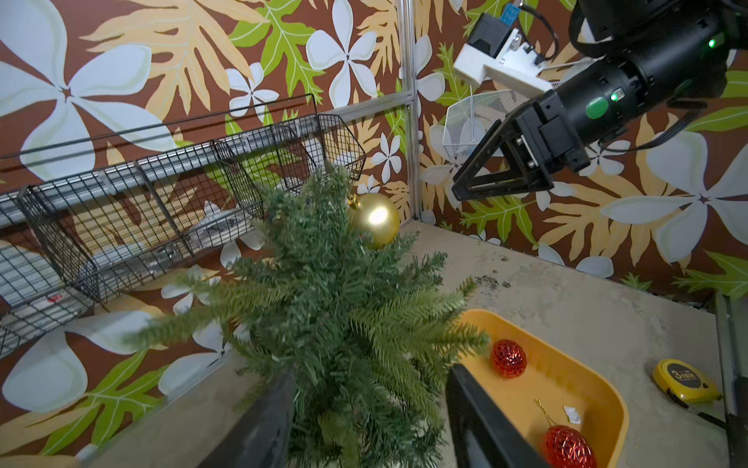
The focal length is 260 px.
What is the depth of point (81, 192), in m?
0.355
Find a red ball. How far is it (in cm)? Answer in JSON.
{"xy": [567, 451], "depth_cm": 32.6}
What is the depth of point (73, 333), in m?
0.412
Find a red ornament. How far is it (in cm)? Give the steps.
Location: (507, 355)
Opposite edges: (492, 362), (525, 354)
Apparent size = sqrt((525 - 492)**2 + (362 - 354)**2) = 34 px
True size ~ 5.3 cm
Distance = focal length * true size / apparent size = 260 * 5.3 / 34 = 40.5 cm
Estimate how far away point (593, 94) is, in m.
0.209
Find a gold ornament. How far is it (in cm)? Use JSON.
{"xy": [372, 210], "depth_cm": 25.9}
